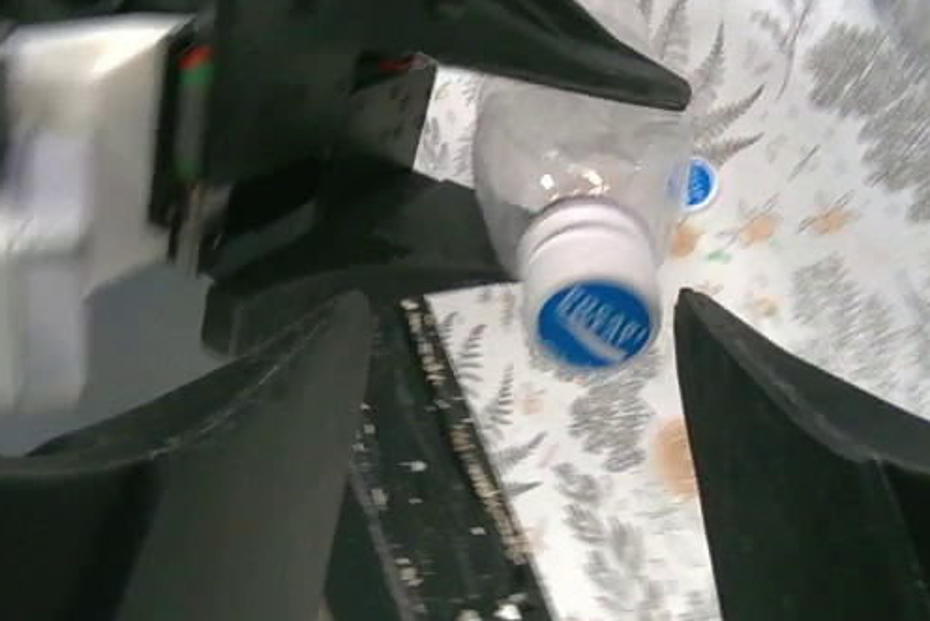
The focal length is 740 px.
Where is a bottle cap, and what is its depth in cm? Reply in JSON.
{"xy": [589, 271], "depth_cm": 15.2}
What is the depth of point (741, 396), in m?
0.102
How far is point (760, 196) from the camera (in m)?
0.396
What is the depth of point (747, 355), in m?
0.107
